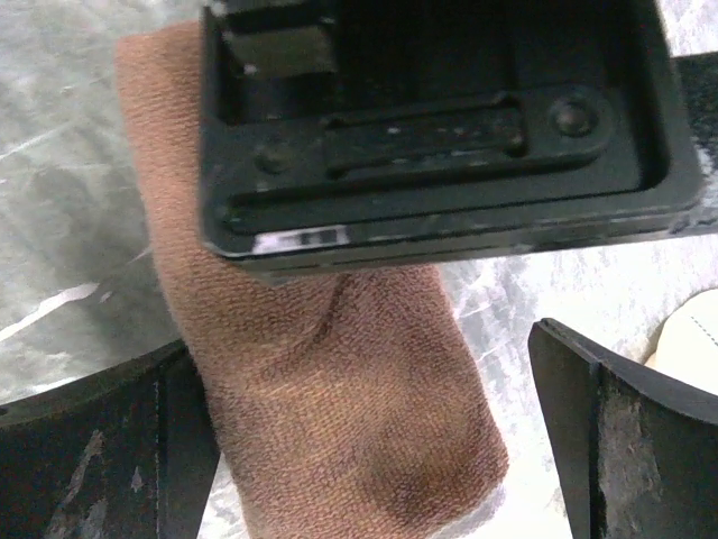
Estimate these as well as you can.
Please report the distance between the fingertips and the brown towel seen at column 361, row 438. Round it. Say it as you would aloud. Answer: Four centimetres
